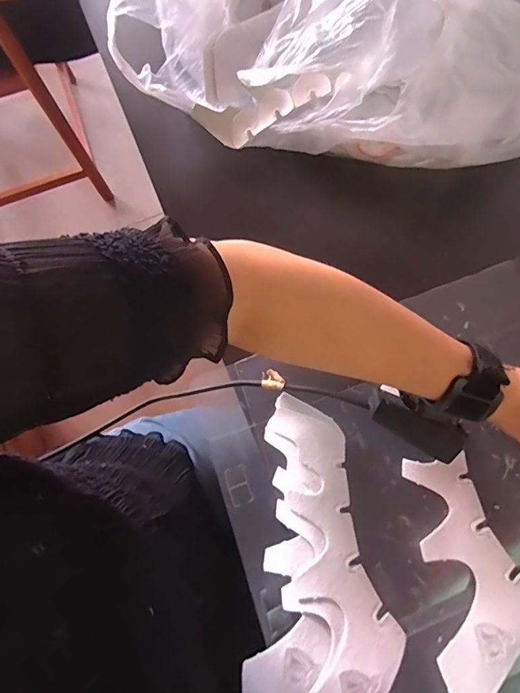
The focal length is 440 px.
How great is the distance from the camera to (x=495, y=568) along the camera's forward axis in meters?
0.345

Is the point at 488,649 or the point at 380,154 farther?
the point at 380,154

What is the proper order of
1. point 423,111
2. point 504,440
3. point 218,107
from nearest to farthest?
point 423,111 → point 504,440 → point 218,107

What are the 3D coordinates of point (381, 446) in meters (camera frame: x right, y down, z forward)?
(0.099, 0.079, 0.371)

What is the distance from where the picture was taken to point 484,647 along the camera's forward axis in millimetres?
332

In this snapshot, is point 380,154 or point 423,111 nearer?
point 423,111

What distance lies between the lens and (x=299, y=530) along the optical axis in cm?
35.3

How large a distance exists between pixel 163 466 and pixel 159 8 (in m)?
0.471

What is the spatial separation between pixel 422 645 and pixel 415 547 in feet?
0.201

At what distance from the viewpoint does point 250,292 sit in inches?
9.00

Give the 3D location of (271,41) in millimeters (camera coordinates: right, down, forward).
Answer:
(10, -273, 363)

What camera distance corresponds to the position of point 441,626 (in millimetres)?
342

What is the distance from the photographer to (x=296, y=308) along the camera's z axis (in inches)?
9.85

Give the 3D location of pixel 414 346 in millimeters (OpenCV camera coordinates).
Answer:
(98, -1, 277)

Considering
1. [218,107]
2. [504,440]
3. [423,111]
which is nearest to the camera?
[423,111]

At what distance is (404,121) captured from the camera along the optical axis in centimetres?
31.6

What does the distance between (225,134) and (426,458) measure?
346 millimetres

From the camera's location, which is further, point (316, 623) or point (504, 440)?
point (504, 440)

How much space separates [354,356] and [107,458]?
320 millimetres

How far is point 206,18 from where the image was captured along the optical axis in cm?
41.7

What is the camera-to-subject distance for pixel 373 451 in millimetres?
371

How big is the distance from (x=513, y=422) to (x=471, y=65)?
0.888 feet

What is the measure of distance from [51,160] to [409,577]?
5.786 feet
